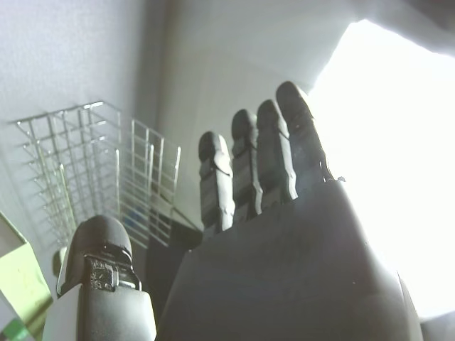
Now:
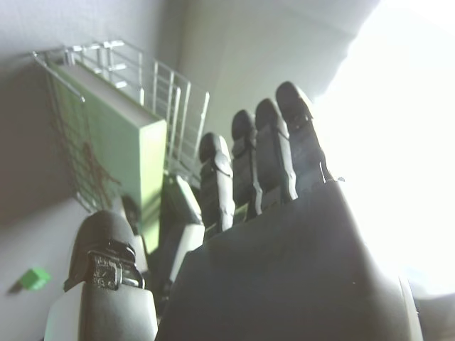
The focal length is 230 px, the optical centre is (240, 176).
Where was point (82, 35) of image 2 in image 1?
[63, 101]
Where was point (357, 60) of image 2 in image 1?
[318, 106]
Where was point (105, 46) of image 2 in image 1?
[85, 107]
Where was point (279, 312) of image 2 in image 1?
on the gripper
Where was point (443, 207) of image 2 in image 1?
[418, 234]
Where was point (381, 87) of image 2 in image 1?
[342, 128]
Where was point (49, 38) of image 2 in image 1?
[32, 107]
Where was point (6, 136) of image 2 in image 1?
out of view
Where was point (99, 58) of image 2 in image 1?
[80, 118]
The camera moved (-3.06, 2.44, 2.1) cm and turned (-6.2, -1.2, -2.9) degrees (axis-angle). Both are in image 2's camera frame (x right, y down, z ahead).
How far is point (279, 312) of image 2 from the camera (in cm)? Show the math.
Same point in image 1: it moves with the camera, so can't triangulate
Estimated depth: about 6.1 cm
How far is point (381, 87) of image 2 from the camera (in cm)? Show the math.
Same point in image 1: (342, 128)
Lens distortion: small
Corrected for the turn = (342, 128) rotated by (6.2, 1.2, 2.9) degrees = (354, 106)
Parallax in x = 354 - 381 = -27 px
Pixels from centre = 354 - 240 = 114 px
Depth = (focal length * move right - pixels from centre * move ahead) / parallax = (230 * (-3.06) - 114 * 2.1) / (-27) = (-703.8 - 239.4) / (-27) = -943.2 / (-27) = 34.9 cm
